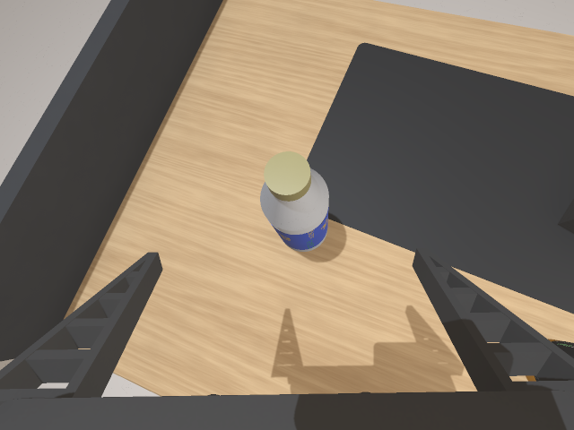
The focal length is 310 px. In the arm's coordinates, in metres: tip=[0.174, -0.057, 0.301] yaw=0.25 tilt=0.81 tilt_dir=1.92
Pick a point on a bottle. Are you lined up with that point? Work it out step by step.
Bottle: pixel (294, 206)
Going straight down, the gripper lands at: (309, 282)
Gap right in the image ≈ -0.003 m
Gap up in the image ≈ 0.046 m
Image right, in the arm's axes = (cos(yaw), sin(yaw)) = (cos(0.25), sin(0.25)) = (0.969, 0.247)
Image up, in the arm's axes = (-sin(yaw), cos(yaw)) = (-0.247, 0.969)
Move = gap right × image right + gap up × image up = -0.003 × (0.969, 0.247) + 0.046 × (-0.247, 0.969) = (-0.014, 0.044) m
Goal = tip + move = (0.174, -0.057) + (-0.014, 0.044) = (0.160, -0.013) m
Length of the move = √((-0.014)² + 0.044²) = 0.046 m
Lined up (within 0.02 m)? 0.046 ≥ 0.02, so no
